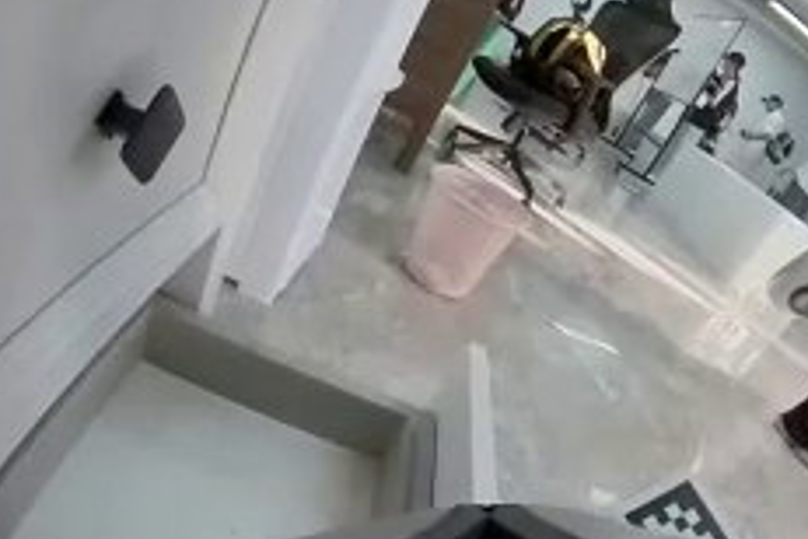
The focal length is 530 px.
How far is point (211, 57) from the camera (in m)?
0.221
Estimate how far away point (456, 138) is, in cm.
252.8
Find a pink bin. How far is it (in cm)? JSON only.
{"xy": [470, 215], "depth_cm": 122.5}
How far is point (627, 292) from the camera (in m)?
2.133
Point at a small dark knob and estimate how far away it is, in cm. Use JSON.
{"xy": [152, 134], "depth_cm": 16.1}
